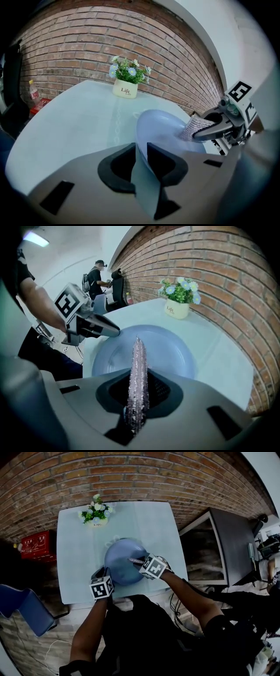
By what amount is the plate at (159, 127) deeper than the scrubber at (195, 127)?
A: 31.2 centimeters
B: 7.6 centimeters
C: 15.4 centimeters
B
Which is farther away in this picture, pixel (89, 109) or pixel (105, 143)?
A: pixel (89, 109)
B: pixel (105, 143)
A
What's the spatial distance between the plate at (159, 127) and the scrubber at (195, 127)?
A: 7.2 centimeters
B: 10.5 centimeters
B
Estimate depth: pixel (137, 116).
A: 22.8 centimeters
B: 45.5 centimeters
A
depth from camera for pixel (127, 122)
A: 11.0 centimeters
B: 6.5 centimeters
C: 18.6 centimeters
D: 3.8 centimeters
C
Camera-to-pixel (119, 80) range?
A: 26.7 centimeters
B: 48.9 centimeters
A
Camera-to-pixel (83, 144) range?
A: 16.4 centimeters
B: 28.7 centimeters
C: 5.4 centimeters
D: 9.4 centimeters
D
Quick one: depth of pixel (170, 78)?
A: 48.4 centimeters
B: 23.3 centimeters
A
